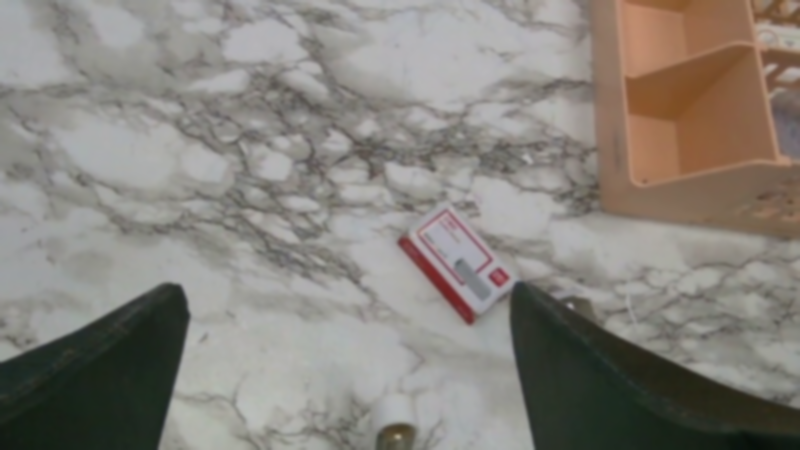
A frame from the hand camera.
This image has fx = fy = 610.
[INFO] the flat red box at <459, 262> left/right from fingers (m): right 0.06
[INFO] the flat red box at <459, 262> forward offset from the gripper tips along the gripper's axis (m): 0.13
